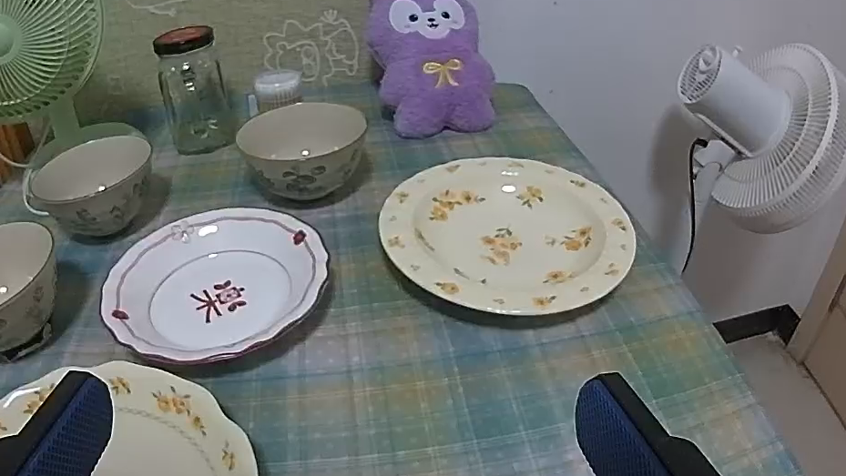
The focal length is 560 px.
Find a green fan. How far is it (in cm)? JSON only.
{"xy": [5, 22], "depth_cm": 44.0}
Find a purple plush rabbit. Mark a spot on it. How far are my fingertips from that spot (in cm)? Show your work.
Where the fingertips would meet: pixel (346, 372), depth ≈ 12.9 cm
Purple plush rabbit: pixel (419, 30), depth ≈ 61.2 cm
Ahead = object depth - fingertip depth = 61.2 - 12.9 = 48.3 cm
Right of the fingertips ≈ 8.7 cm
Down from the fingertips ≈ -24.9 cm
Distance = √(ahead² + right² + down²) = √(48.3² + 8.7² + (-24.9)²) = 55.0 cm
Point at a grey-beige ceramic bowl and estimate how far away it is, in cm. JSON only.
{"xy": [288, 141], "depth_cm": 55.7}
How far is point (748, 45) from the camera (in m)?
0.727
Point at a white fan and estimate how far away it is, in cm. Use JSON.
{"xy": [783, 113], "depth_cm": 57.2}
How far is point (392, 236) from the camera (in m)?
0.425
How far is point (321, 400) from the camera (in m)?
0.343
